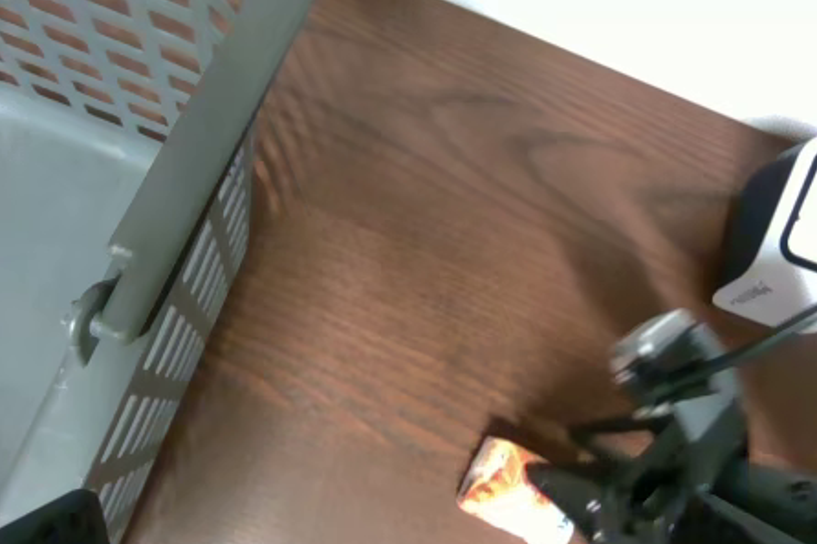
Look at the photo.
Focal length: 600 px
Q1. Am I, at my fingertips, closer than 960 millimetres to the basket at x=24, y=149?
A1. yep

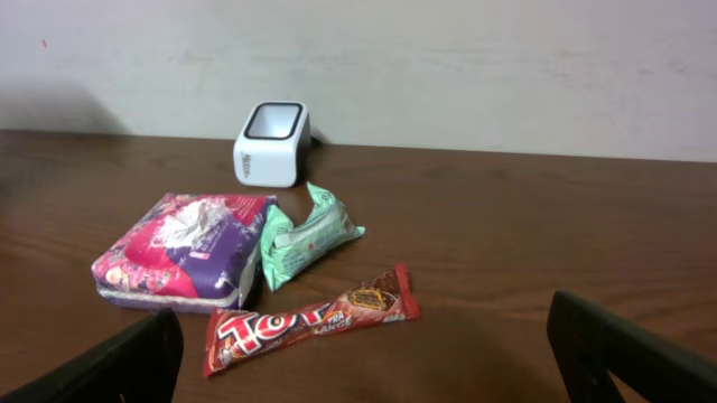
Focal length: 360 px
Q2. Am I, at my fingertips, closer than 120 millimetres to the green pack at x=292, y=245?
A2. nope

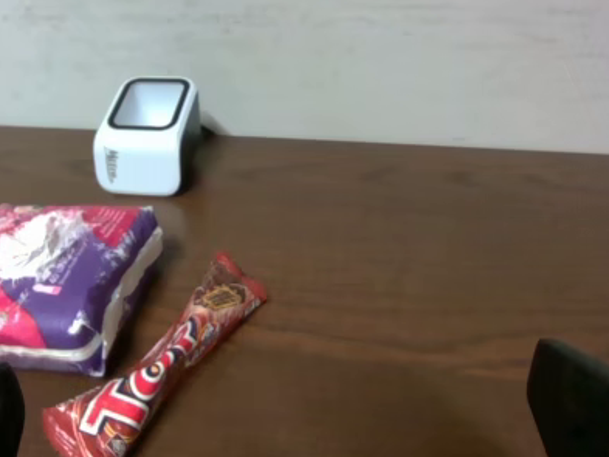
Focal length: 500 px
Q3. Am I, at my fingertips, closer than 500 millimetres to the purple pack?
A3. yep

